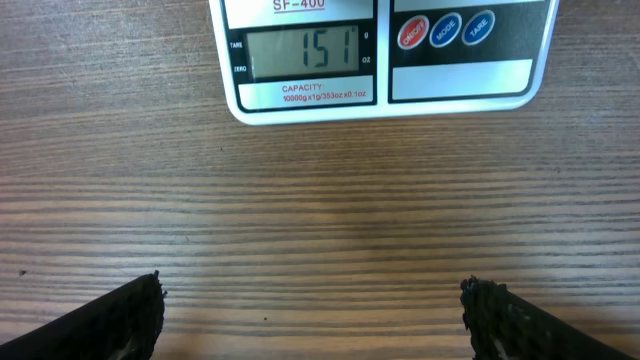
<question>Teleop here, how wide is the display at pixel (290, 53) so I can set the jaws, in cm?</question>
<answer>approx. 1.9 centimeters</answer>
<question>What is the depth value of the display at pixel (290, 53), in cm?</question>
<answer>approx. 15.0 centimeters</answer>
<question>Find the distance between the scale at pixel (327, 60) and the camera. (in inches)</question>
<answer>approx. 5.9 inches</answer>
